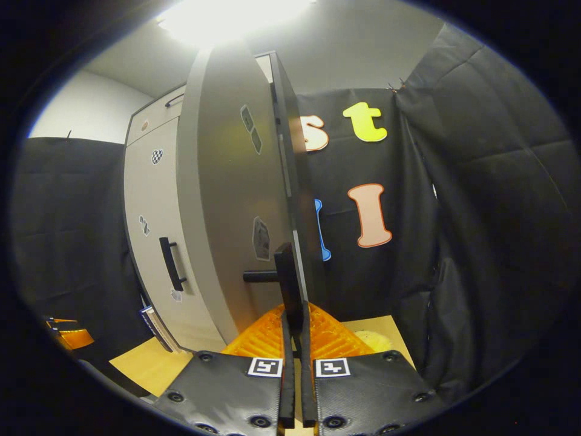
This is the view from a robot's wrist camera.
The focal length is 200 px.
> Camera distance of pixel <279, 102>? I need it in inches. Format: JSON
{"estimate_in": 12.4}
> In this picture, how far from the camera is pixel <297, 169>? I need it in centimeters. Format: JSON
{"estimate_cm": 32.4}
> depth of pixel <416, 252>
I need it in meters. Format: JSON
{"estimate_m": 0.797}
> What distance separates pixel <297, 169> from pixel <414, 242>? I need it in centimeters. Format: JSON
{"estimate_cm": 79.7}
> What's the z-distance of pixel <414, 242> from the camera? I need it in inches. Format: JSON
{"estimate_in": 31.7}
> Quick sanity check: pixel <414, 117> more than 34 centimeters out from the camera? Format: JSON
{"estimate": true}
